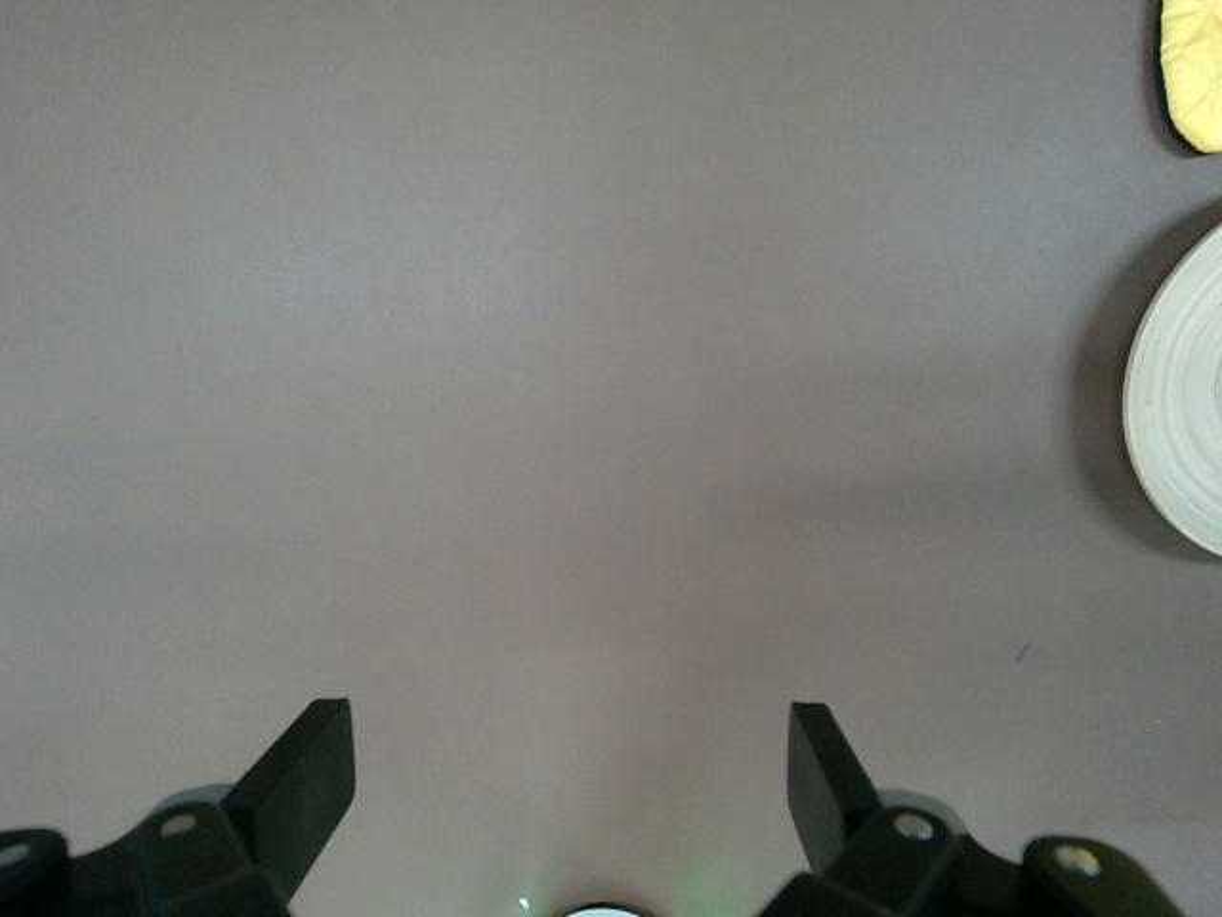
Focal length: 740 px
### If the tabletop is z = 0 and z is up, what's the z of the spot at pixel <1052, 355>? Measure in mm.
0 millimeters

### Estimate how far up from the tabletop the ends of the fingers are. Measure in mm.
462 millimeters

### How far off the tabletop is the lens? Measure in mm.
610 millimeters

